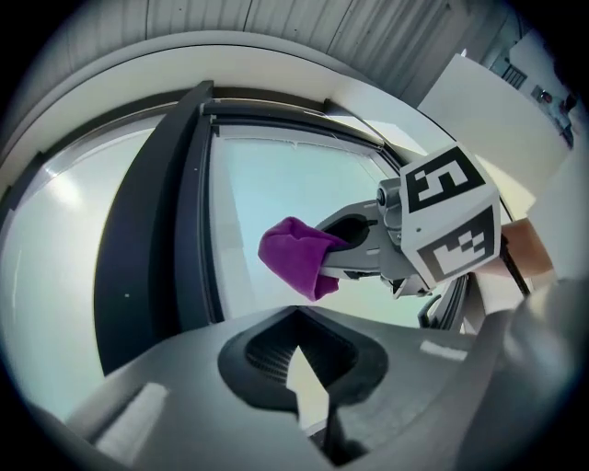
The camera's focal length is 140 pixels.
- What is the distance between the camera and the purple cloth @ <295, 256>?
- 0.151m
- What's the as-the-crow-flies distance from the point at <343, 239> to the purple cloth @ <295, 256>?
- 0.069m
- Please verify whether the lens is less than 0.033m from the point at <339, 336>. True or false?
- false
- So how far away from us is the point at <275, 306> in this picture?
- 0.215m
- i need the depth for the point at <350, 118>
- 0.759m
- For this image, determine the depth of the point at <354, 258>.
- 0.122m
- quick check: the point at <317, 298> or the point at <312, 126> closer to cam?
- the point at <317, 298>
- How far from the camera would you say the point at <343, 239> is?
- 0.176m
